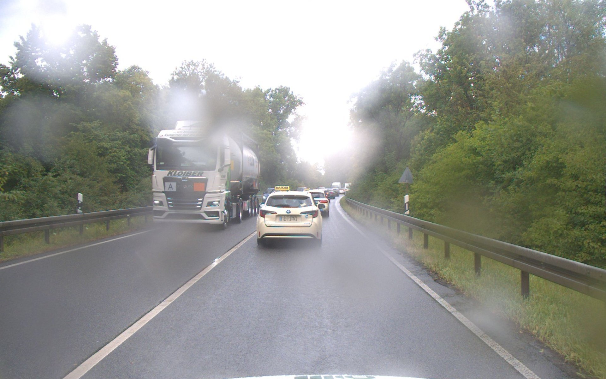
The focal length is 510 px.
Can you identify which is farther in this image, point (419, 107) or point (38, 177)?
point (419, 107)

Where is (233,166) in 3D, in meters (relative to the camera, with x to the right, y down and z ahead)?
(-3.31, -0.86, 22.71)

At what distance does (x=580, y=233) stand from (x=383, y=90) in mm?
34563

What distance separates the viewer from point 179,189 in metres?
18.7

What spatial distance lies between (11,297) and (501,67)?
18.7 metres

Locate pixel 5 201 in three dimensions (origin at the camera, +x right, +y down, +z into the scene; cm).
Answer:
(-821, 39, 1385)

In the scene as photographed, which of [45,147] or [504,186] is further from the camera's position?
[45,147]

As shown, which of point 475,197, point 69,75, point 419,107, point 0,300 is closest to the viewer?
point 0,300

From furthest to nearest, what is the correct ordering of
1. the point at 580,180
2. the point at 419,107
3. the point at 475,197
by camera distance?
the point at 419,107 > the point at 475,197 > the point at 580,180

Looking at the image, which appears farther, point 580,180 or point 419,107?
point 419,107

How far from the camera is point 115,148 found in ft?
85.6

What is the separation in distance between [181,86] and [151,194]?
2052 cm

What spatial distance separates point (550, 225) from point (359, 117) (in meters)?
34.5

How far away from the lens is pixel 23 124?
1839cm

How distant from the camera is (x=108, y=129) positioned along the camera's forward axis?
28220 millimetres

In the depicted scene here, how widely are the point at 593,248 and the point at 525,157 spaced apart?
17.4 ft

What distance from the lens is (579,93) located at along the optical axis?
13962 millimetres

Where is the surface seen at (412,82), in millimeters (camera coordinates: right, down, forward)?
(8573, -8152, 41960)

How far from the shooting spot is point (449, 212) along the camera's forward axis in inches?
708

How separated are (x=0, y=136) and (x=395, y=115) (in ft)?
108

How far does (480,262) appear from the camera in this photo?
31.2 ft

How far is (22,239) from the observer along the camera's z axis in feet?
46.3

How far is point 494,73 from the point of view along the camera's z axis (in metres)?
20.1
